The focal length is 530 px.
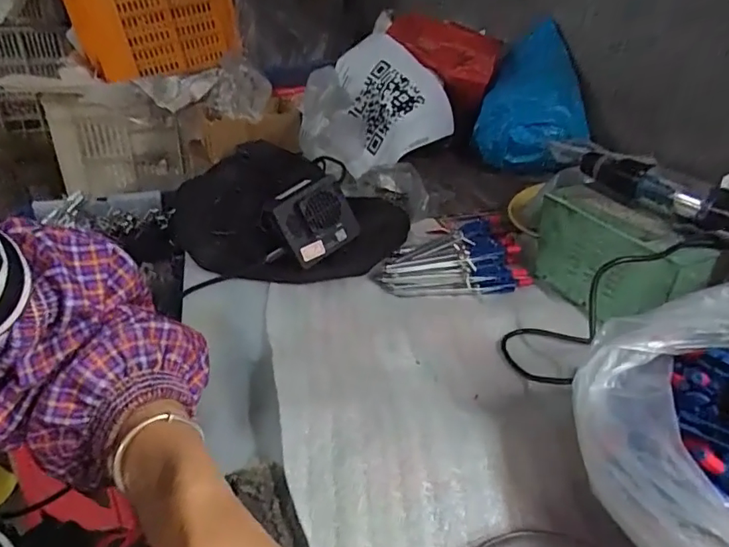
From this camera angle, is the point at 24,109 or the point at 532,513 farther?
the point at 24,109

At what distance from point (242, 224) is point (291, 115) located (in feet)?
1.147

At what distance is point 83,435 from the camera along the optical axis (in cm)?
31.2

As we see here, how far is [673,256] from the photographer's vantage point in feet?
1.474

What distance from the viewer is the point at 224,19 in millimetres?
1243

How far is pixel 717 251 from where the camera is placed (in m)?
0.461

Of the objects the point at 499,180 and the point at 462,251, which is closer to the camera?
the point at 462,251

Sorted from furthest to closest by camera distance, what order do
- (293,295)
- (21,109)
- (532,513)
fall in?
(21,109)
(293,295)
(532,513)

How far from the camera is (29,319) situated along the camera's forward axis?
299 millimetres

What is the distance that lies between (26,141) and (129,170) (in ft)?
1.802

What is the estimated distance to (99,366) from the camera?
0.305m

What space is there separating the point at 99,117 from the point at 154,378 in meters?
1.082

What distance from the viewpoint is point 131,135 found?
1.222m

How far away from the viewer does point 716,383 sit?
323mm

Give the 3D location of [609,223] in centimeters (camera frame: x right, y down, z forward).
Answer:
(22.9, -4.7, 50.4)

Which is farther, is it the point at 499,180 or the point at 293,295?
the point at 499,180

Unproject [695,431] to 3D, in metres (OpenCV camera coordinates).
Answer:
(0.189, 0.090, 0.310)

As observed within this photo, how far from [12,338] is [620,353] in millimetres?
365

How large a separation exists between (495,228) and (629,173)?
0.588 feet

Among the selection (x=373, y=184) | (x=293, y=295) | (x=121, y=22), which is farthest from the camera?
(x=121, y=22)

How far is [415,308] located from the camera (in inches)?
21.44

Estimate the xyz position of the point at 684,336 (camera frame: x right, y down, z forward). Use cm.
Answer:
(20.2, 4.0, 34.3)

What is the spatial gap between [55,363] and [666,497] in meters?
0.347
